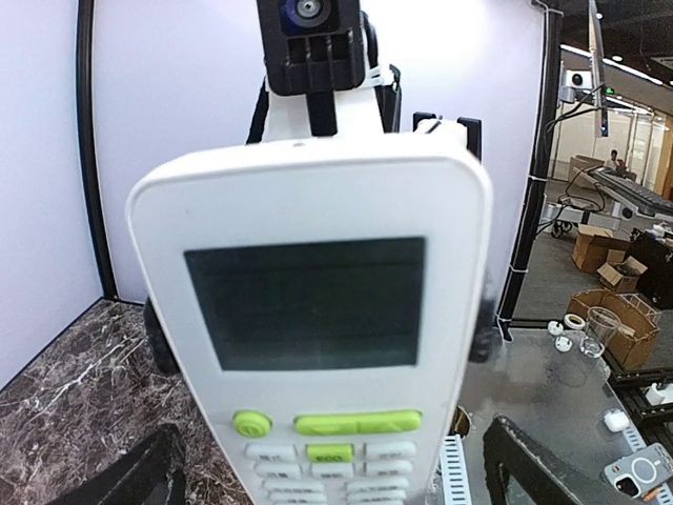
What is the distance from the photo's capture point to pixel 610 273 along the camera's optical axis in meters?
2.652

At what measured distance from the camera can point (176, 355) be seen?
0.065 metres

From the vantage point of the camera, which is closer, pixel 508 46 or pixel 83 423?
pixel 83 423

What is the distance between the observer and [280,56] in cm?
11.8

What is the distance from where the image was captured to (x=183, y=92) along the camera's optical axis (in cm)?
68.0

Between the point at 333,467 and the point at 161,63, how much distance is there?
828mm

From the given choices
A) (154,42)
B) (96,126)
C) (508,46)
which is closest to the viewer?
(508,46)

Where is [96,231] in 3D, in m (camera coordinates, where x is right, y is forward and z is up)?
(-0.602, 0.807, 0.057)

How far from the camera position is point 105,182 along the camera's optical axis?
784mm

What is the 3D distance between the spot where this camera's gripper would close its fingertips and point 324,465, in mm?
11

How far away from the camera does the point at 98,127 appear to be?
729 mm

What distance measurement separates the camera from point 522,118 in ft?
2.013

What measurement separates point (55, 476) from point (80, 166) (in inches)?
27.39

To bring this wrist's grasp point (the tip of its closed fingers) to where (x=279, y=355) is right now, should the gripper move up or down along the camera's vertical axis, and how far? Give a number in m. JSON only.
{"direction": "up", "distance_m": 0.035}

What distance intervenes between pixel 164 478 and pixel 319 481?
0.041 m

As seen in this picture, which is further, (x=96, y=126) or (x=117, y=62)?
(x=96, y=126)

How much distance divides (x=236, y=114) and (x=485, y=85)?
0.503 meters

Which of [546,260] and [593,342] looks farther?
[546,260]

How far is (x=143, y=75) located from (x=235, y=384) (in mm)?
836

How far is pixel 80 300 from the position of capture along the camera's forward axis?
2.530 feet

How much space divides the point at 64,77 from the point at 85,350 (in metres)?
0.621

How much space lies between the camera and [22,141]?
1.748ft

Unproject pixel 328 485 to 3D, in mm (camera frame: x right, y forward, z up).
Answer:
(0, 87, -65)

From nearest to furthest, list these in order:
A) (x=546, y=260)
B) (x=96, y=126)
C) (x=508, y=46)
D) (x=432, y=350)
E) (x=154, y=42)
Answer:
(x=432, y=350)
(x=508, y=46)
(x=154, y=42)
(x=96, y=126)
(x=546, y=260)

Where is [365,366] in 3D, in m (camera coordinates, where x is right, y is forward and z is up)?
(0.007, 0.066, -0.021)

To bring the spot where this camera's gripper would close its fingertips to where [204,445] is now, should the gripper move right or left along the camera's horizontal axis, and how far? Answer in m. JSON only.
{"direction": "left", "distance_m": 0.186}

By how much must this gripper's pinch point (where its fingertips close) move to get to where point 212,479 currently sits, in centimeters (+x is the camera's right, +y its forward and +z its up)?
(-16.0, 32.1, -25.6)
